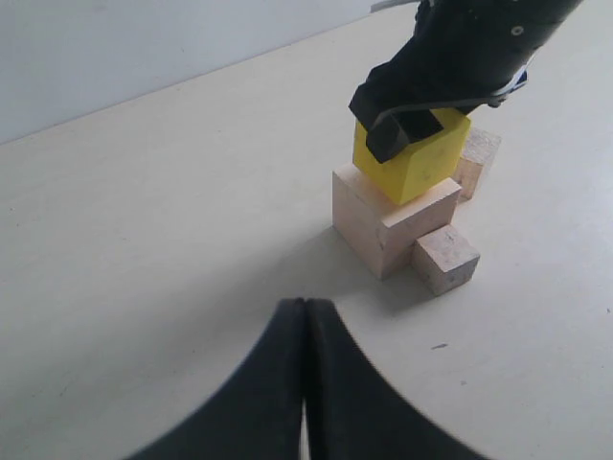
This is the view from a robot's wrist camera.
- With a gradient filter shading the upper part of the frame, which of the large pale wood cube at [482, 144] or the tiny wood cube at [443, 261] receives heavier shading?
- the large pale wood cube
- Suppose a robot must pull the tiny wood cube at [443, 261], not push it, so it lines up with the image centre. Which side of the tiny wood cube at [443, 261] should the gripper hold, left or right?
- left
